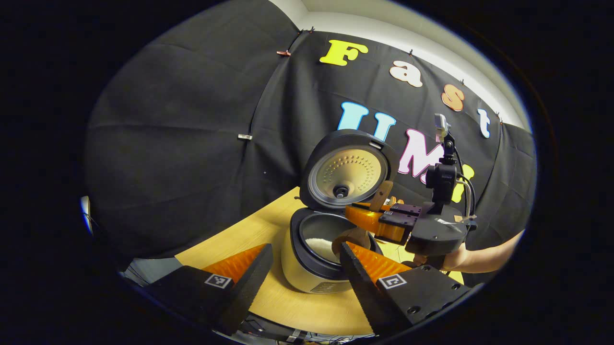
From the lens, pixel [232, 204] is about 38 inches away.
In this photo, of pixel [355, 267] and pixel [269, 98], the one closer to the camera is pixel [355, 267].
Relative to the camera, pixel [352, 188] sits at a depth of 16 inches.
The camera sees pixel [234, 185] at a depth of 37 inches.
